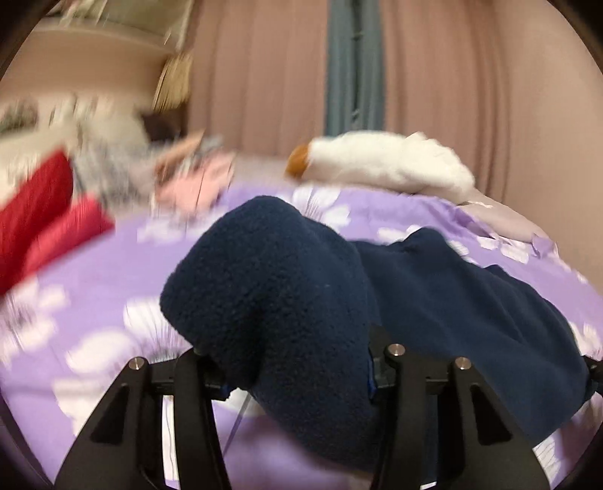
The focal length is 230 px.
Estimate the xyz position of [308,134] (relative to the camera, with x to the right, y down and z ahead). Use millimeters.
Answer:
(43, -668, 1286)

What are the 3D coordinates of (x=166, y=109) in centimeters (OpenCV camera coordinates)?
(-97.1, -97.8, 124.7)

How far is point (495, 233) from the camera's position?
449mm

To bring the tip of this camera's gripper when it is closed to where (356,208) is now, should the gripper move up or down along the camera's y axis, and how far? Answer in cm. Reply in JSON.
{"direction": "up", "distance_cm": 12.6}

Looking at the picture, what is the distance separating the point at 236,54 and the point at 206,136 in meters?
0.643

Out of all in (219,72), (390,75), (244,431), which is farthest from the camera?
(219,72)

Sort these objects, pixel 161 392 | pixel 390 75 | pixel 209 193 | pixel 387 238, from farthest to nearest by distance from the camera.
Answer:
pixel 390 75 > pixel 209 193 > pixel 387 238 > pixel 161 392

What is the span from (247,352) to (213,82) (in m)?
1.761

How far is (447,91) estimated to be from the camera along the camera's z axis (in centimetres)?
95.4

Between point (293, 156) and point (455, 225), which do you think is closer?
point (455, 225)

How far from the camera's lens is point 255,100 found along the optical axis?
1261 mm

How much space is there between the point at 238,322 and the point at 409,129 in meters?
1.425

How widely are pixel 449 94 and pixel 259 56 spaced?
1.226m

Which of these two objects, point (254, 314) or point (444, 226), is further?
point (444, 226)

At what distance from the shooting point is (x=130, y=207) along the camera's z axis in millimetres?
742

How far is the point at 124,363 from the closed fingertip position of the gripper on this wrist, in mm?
191

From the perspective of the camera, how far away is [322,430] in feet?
0.224

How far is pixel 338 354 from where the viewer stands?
0.238 feet

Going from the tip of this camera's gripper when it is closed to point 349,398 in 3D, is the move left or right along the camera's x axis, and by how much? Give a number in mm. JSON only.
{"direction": "right", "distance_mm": 18}

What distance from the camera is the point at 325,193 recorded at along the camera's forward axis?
601mm

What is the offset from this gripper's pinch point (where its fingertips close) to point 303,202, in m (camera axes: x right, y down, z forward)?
(0.006, -0.147, 0.470)

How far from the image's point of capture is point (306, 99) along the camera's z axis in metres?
1.200

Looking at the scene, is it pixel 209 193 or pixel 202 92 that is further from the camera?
pixel 202 92

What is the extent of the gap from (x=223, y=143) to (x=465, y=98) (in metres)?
1.627

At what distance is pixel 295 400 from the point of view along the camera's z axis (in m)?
0.071

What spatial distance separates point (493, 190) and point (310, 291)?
66.16 inches

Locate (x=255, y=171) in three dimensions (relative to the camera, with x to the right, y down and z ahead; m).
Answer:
(-0.203, -0.328, 0.985)
